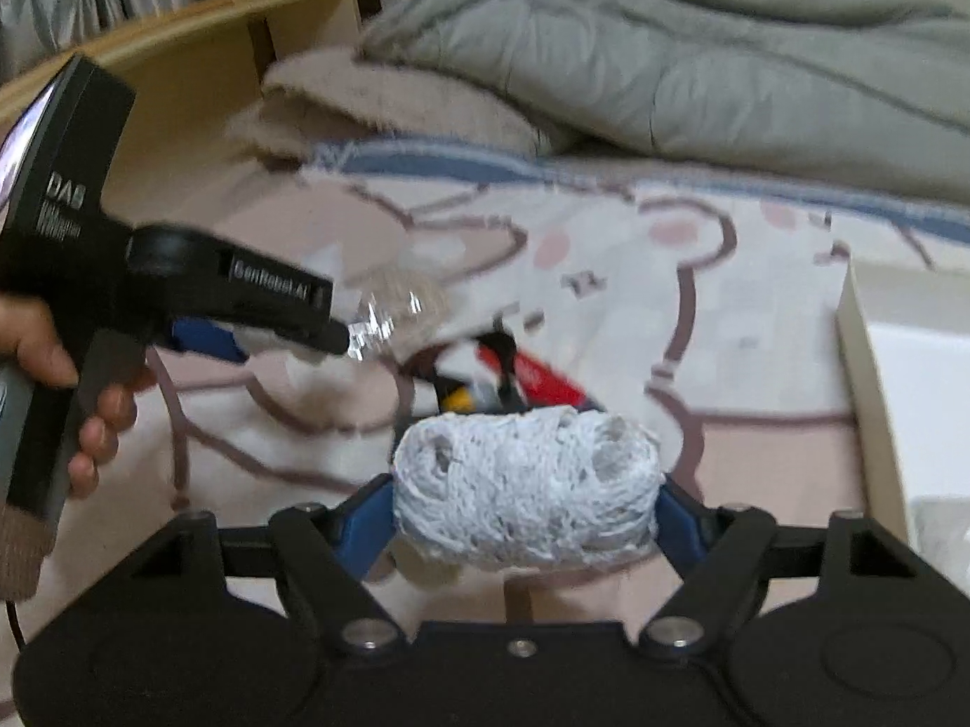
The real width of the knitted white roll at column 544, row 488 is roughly 0.037 meters.
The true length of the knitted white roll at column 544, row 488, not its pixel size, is 0.062 meters.
